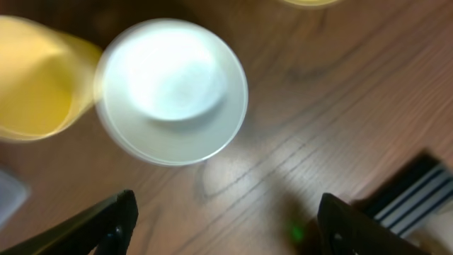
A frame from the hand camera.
How far across, left or right, is the white bowl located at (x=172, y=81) from the jaws? Round it. Answer: Left: 2 inches.
How far forward is the white bowl, measured from the fingertips along where the gripper points? Round it. Answer: 6 inches.
